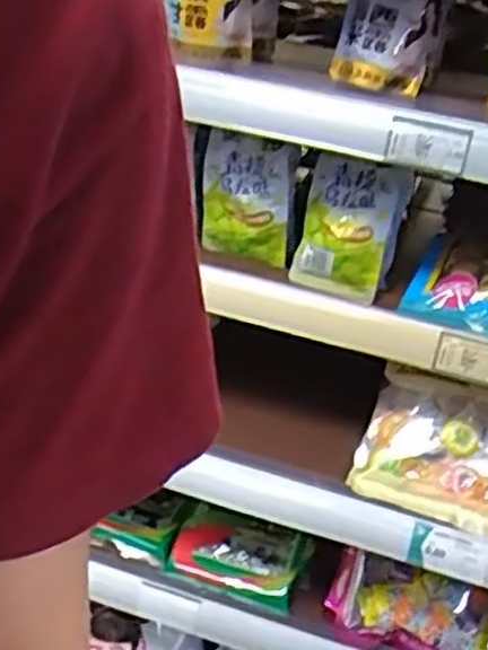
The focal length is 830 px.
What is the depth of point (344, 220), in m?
0.727
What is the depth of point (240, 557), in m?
0.887
